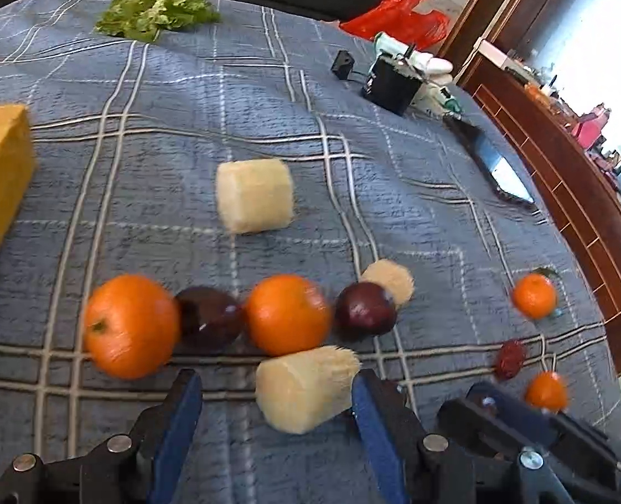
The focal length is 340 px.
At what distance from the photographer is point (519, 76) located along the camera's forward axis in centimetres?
92.7

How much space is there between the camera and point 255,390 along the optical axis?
128 millimetres

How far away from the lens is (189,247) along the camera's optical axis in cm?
15.9

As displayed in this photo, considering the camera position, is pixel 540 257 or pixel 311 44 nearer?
pixel 540 257

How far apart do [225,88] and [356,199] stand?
0.131 meters

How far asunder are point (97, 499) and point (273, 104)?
0.249 meters

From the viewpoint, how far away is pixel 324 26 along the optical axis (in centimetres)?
47.8

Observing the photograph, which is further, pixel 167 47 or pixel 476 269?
pixel 167 47

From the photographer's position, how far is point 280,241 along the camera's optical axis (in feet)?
0.602

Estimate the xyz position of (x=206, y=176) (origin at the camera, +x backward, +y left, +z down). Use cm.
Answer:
(-18.4, 5.8, -4.4)

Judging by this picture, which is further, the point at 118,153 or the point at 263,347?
the point at 118,153

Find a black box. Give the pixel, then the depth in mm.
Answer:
(393, 84), 329 mm

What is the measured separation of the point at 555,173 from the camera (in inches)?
31.17

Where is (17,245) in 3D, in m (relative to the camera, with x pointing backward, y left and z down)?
(-0.120, 0.140, -0.008)

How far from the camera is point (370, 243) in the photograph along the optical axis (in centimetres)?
20.6

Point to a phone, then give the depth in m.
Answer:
(501, 170), 0.363 m

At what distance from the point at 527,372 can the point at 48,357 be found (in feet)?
0.932

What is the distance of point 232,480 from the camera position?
10.3 centimetres

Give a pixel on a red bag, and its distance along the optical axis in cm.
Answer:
[401, 21], 89.6 cm

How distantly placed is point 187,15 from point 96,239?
0.332 m
